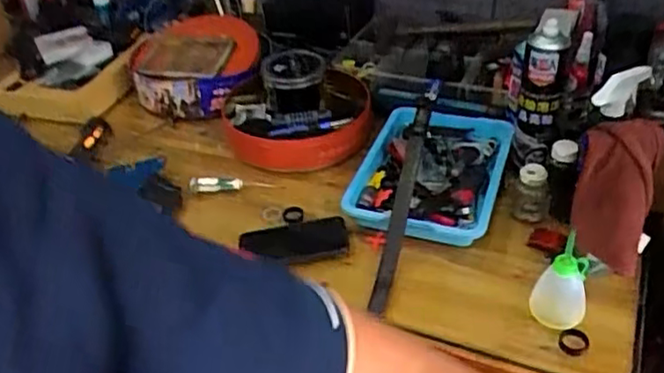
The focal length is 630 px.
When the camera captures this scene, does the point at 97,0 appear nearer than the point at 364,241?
No

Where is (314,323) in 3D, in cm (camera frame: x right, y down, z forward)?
(-0.7, 5.6, 25.7)

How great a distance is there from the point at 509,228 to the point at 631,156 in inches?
10.70

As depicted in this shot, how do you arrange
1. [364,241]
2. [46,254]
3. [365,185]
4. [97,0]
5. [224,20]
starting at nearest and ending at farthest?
[46,254]
[364,241]
[365,185]
[224,20]
[97,0]

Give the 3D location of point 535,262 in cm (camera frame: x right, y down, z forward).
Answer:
(30.2, 11.3, 93.7)

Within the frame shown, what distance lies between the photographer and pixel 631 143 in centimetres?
79.8

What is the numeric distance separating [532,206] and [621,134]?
26.2 centimetres

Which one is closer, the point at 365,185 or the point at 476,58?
the point at 365,185

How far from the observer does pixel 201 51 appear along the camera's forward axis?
1.382 meters

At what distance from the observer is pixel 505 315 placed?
2.943 feet

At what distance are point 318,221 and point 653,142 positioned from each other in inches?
20.25

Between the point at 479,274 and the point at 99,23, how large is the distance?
42.87 inches

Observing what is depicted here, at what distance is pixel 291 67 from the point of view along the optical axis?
1.277m

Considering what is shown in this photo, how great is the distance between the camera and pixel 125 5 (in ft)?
4.900

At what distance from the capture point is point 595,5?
150.5 cm

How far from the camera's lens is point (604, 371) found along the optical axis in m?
0.785

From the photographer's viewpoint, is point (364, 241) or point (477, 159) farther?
point (477, 159)

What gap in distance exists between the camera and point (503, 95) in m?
1.311

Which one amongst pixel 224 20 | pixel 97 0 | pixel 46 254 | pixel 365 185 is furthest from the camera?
pixel 97 0

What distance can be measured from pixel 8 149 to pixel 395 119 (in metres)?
1.039

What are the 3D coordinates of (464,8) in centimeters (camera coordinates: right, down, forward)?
(33.1, -44.6, 158.2)

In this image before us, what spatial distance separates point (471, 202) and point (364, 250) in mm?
190

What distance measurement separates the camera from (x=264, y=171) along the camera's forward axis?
114.9 centimetres
